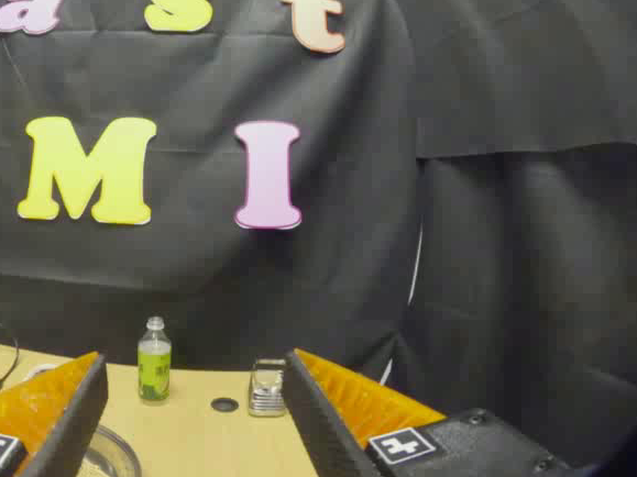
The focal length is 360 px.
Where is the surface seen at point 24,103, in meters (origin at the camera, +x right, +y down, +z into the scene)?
(-0.693, -0.393, 0.584)

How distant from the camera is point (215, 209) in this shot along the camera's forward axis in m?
0.813

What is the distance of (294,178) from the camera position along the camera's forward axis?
882mm

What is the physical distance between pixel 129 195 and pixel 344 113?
0.626 m

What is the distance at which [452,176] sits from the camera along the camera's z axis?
916mm

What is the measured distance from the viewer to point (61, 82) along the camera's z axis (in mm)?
626

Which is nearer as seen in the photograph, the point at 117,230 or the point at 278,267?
the point at 117,230

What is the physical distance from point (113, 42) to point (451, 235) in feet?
3.494

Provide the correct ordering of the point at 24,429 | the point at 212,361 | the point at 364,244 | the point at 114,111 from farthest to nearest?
the point at 364,244, the point at 212,361, the point at 114,111, the point at 24,429

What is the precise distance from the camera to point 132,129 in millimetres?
729

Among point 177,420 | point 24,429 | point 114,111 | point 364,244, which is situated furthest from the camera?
point 364,244

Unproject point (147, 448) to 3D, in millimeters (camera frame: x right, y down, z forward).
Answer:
(-230, 391, 422)

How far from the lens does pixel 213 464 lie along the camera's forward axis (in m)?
0.429

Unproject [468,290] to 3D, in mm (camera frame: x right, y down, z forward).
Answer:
(396, 148, 844)

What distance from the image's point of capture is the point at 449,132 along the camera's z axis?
3.001ft

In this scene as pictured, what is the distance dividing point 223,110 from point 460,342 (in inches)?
35.34

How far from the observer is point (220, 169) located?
0.812m

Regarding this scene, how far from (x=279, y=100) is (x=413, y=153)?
43.5 centimetres

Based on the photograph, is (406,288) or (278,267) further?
(406,288)

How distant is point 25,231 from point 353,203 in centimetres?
84.7

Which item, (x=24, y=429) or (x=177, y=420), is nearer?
(x=24, y=429)

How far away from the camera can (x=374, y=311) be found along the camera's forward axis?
1.012 metres

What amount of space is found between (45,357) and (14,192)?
0.459m
